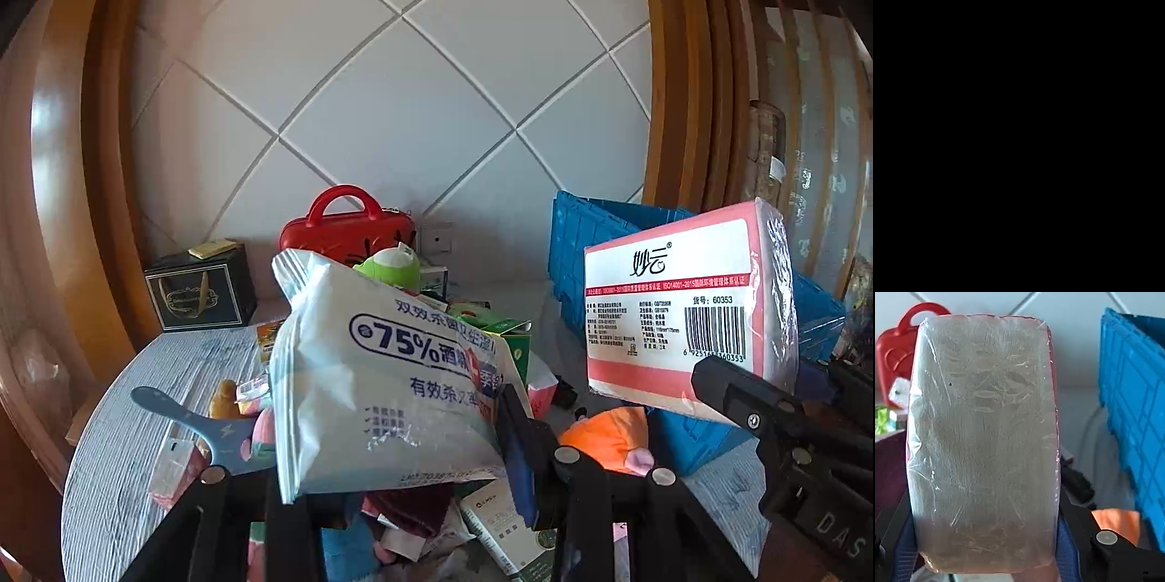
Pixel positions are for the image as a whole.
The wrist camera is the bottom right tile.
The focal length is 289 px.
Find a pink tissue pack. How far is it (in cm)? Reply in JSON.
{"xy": [985, 443], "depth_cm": 9.4}
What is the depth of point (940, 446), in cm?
9.2
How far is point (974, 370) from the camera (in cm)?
9.8
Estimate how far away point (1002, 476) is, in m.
0.092
